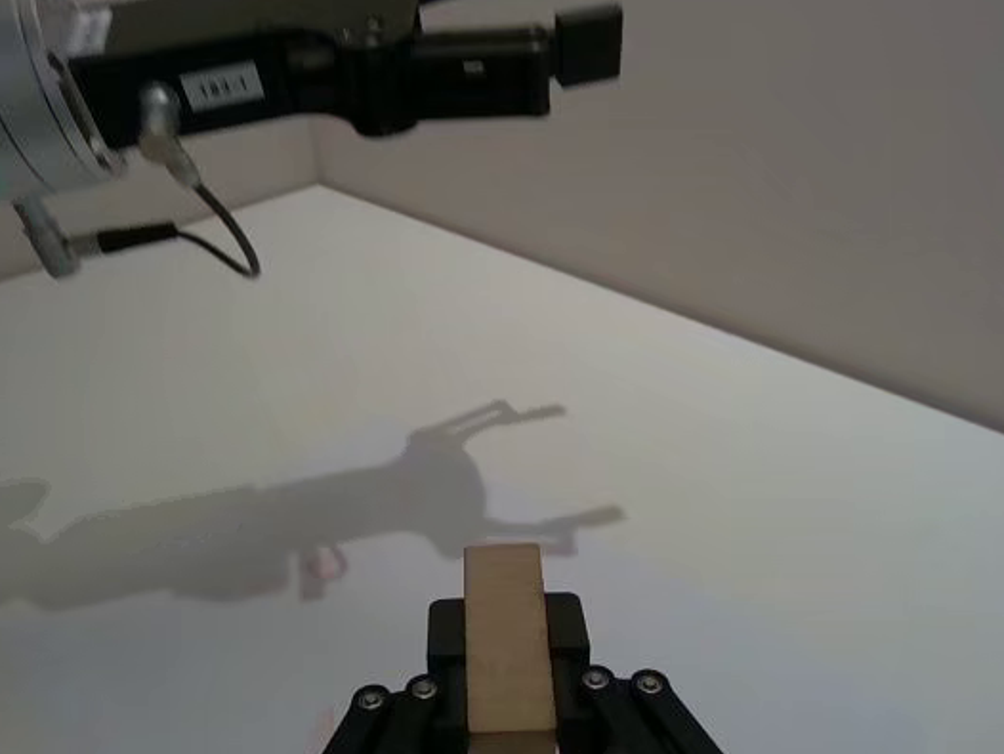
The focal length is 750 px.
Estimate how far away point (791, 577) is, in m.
0.313
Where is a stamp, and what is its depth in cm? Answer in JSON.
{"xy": [506, 655], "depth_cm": 15.0}
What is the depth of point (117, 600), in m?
0.318
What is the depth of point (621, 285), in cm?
52.3
